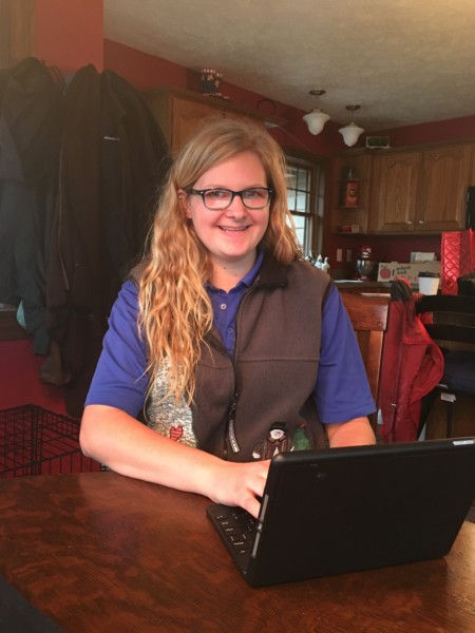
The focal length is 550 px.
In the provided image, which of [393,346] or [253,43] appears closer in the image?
[393,346]

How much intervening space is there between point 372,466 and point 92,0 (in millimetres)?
2256

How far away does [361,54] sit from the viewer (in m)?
4.11

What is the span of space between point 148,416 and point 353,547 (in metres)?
0.63

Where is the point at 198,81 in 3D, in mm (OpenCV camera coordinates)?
(-326, -1986, 4672)

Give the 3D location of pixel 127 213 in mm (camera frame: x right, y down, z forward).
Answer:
(-396, -370, 1984)

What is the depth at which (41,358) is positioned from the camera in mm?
2121

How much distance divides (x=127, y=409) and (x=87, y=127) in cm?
123

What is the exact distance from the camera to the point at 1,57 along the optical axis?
203 centimetres

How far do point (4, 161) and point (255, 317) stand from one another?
1.16 m

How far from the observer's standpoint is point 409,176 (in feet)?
19.7

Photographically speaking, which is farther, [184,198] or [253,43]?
[253,43]

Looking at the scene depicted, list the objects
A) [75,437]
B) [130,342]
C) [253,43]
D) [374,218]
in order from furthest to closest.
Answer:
[374,218]
[253,43]
[75,437]
[130,342]

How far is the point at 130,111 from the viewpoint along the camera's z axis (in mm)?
2047

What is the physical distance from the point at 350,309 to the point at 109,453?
668 mm

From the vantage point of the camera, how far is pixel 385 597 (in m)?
0.58

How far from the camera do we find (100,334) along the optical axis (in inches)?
79.0

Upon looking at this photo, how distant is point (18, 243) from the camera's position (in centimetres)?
191

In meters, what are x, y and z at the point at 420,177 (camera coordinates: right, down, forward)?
(1.97, -1.49, 5.93)

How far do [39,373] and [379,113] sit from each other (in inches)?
192

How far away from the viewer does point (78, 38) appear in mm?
2170

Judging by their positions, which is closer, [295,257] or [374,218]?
[295,257]

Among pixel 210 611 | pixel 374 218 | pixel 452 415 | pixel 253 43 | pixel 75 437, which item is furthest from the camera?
pixel 374 218
